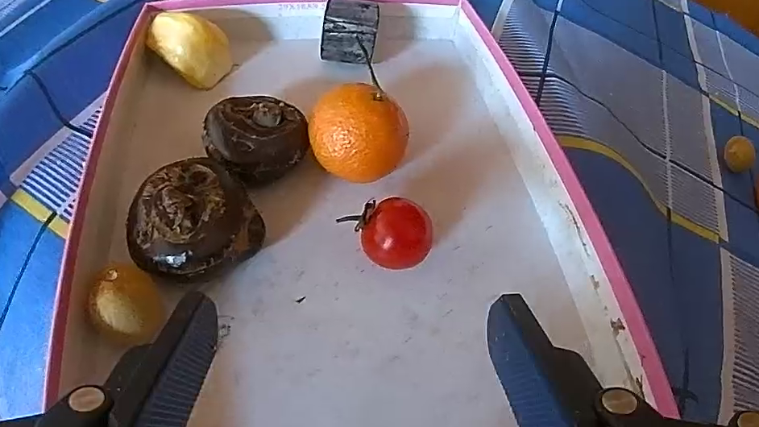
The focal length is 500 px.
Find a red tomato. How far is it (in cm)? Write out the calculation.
Position in the image: (396, 233)
Edges: (368, 201), (420, 262)
Span in the image = sqrt((420 - 368)^2 + (262 - 201)^2) = 80 px
True span: about 2.9 cm
Distance from the camera = focal length * true span / span in the image = 500 * 2.9 / 80 = 18.1 cm
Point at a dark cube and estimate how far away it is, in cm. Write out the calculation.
Position in the image: (350, 29)
Edges: (323, 27), (375, 34)
Span in the image = sqrt((375 - 323)^2 + (34 - 27)^2) = 52 px
True span: about 2.7 cm
Distance from the camera = focal length * true span / span in the image = 500 * 2.7 / 52 = 26.0 cm
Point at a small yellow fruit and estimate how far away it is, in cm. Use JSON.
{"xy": [123, 304], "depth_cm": 14.2}
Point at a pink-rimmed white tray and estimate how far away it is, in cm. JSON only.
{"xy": [524, 97], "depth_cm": 22.2}
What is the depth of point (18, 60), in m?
0.26
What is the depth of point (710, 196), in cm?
23.8
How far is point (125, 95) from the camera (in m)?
0.22
